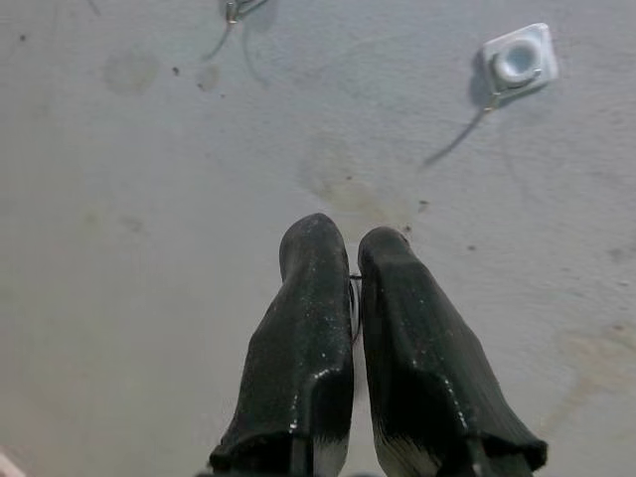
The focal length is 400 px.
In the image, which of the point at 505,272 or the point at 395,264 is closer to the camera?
the point at 395,264

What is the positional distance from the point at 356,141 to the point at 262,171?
0.319ft

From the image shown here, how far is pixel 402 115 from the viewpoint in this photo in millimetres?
336

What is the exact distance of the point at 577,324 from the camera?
0.316 m

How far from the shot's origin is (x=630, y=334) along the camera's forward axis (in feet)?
1.003

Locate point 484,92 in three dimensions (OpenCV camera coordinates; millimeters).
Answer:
(127, -108, 307)

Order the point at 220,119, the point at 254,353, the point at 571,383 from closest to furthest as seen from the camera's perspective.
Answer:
the point at 254,353
the point at 571,383
the point at 220,119

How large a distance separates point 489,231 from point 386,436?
292 millimetres

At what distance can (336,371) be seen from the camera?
0.191 feet

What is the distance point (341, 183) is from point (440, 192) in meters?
0.088

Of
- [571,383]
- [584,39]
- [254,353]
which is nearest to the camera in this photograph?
[254,353]

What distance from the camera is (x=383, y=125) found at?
1.127 feet

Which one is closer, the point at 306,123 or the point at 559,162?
the point at 559,162

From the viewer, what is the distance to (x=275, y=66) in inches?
14.55

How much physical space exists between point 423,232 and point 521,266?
0.081 m

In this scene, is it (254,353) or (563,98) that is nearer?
(254,353)

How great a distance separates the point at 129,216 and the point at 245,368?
0.452 metres

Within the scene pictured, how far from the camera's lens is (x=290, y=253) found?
0.087 metres

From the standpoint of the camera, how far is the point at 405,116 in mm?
335

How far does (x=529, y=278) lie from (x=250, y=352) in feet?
1.032

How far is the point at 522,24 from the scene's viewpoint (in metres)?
0.285

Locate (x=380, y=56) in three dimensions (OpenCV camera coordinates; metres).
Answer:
(0.052, -0.148, 0.333)

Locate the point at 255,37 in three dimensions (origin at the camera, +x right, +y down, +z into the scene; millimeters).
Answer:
(-58, -182, 371)
